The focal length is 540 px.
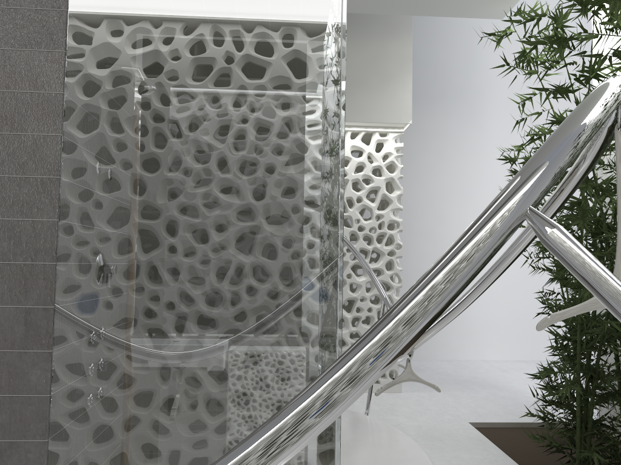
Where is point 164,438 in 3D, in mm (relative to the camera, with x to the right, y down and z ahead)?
(-446, 629, 1639)

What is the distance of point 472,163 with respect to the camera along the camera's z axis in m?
8.88

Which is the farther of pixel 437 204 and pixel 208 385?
pixel 437 204

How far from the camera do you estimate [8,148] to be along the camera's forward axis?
1.66 m

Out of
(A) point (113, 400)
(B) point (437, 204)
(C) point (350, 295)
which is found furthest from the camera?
(B) point (437, 204)

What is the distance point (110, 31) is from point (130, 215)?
1.94 ft

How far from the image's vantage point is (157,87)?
5.58 ft

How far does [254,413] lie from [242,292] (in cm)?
37

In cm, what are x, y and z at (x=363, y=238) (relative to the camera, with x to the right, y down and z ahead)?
(67, 8, 679)

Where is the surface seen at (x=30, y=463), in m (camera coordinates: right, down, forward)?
(-0.84, 0.69, 1.61)

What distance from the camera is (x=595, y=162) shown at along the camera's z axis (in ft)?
5.74

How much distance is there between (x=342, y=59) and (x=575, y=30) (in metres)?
9.04

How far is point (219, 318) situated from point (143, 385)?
0.31 m

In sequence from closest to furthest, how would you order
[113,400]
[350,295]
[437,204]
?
[113,400] < [350,295] < [437,204]

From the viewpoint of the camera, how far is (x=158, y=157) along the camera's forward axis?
5.54 feet

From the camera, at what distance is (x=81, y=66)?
1.69m

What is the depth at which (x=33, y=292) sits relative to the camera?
1640 millimetres

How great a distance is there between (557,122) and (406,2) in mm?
2218

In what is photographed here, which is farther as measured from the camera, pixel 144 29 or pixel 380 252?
pixel 380 252

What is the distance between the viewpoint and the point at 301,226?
66.9 inches

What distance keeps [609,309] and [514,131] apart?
29.2 feet

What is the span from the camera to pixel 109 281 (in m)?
1.66

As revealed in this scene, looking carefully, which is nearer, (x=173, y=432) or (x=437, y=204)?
(x=173, y=432)
